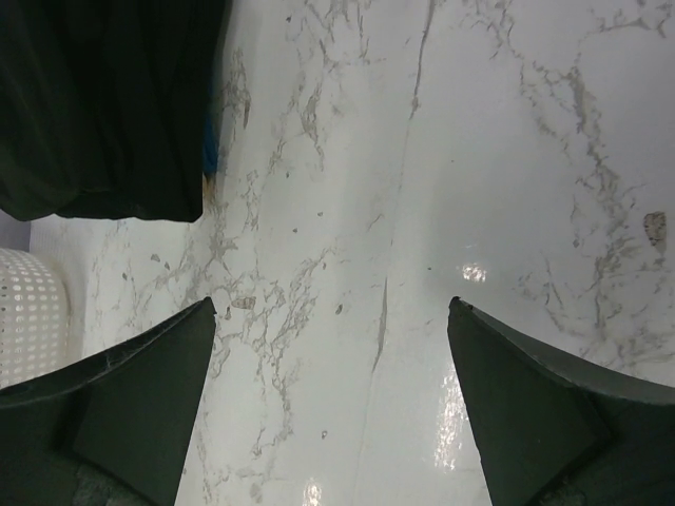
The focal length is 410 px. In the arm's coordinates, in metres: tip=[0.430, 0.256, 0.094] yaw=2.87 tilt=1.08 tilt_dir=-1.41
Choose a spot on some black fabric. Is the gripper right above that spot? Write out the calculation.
Black fabric: at (103, 78)
Where the gripper would land: (425, 302)
Offset right in the image ≈ -0.178 m
Offset up in the image ≈ 0.140 m
Image right, in the arm's axes = (cos(yaw), sin(yaw)) = (cos(2.87), sin(2.87)) = (-0.963, 0.268)
Image up, in the arm's axes = (-sin(yaw), cos(yaw)) = (-0.268, -0.963)
Move = offset right × image right + offset up × image up = -0.178 × (-0.963, 0.268) + 0.140 × (-0.268, -0.963) = (0.134, -0.183) m
Goal = tip + move = (0.430, 0.256) + (0.134, -0.183) = (0.564, 0.073) m
Length of the move = √(0.134² + (-0.183)²) = 0.227 m
Lined up (within 0.02 m)? 0.227 ≥ 0.02, so no
